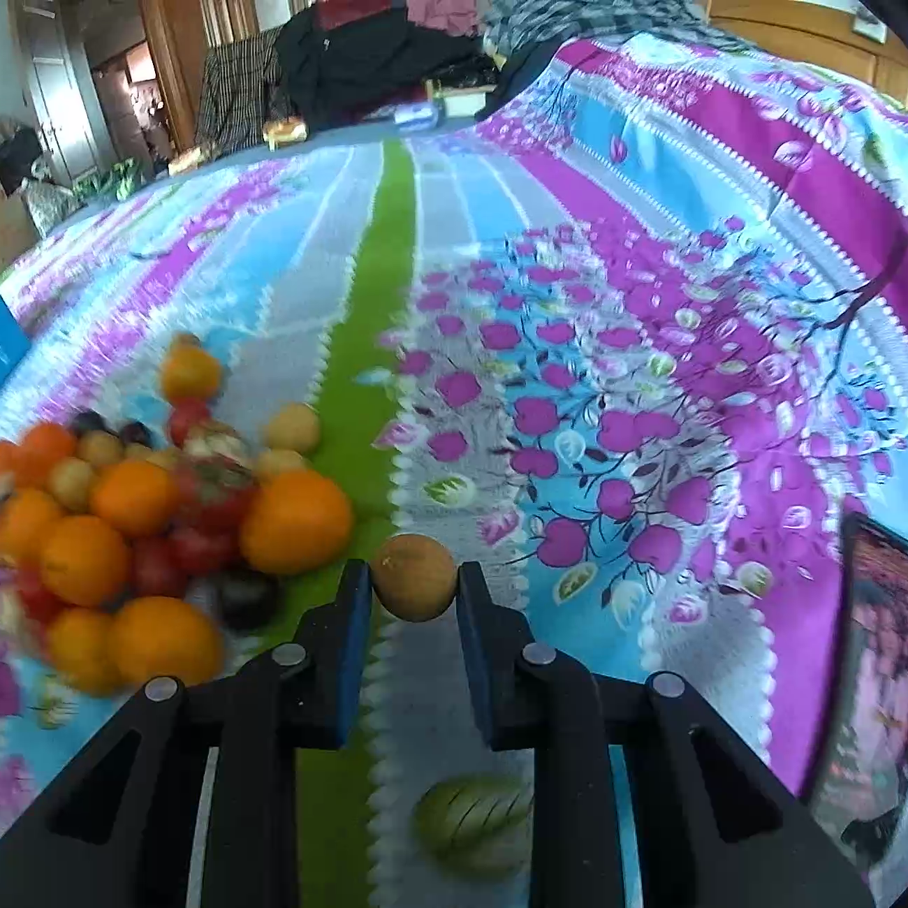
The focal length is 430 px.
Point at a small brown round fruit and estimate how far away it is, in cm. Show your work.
Pixel: (415, 577)
Endpoints: (402, 534), (428, 620)
Span in pixels = sqrt((428 - 402)^2 + (620 - 534)^2) = 90 px
True span: about 2.6 cm
Distance = focal length * true span / span in pixels = 430 * 2.6 / 90 = 12.4 cm
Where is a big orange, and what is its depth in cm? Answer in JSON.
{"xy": [296, 521], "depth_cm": 13.7}
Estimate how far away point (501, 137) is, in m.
0.568
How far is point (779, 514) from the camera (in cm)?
13.3
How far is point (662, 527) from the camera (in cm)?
12.3
